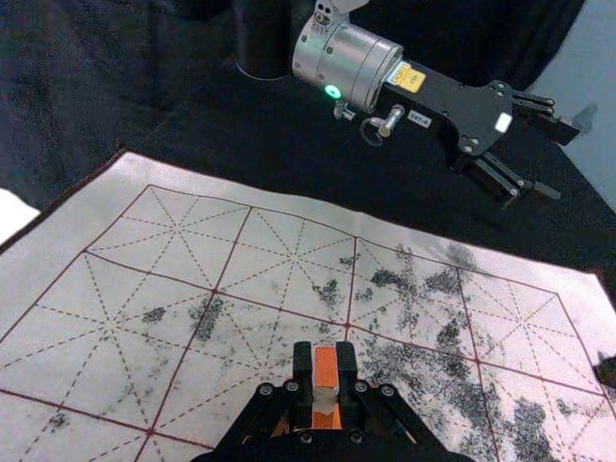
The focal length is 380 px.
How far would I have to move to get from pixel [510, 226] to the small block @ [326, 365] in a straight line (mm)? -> 358
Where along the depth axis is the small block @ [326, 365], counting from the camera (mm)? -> 151
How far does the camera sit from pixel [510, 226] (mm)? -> 428
